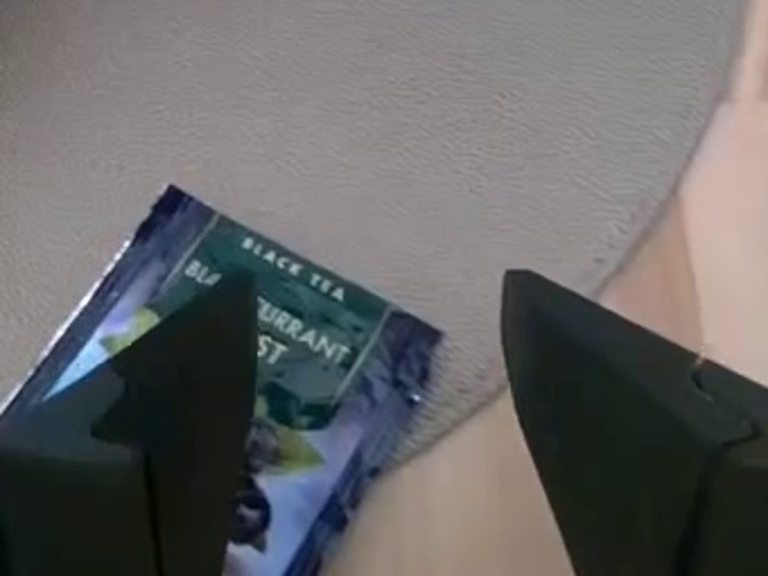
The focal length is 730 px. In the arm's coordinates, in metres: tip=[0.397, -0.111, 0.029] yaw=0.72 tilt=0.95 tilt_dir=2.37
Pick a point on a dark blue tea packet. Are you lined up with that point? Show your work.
Dark blue tea packet: pixel (344, 346)
Where the gripper would land if lowered straight down: (390, 365)
Gap right in the picture ≈ -0.008 m
Gap up in the picture ≈ 0.003 m
Picture right, in the arm's axes = (cos(yaw), sin(yaw)) = (cos(0.72), sin(0.72)) = (0.752, 0.659)
Picture up, in the arm's axes = (-sin(yaw), cos(yaw)) = (-0.659, 0.752)
Move = gap right × picture right + gap up × picture up = -0.008 × (0.752, 0.659) + 0.003 × (-0.659, 0.752) = (-0.008, -0.003) m
Goal = tip + move = (0.397, -0.111) + (-0.008, -0.003) = (0.389, -0.114) m
Distance to move = √((-0.008)² + (-0.003)²) = 0.009 m
Lined up (within 0.02 m)? 0.009 < 0.02, so yes
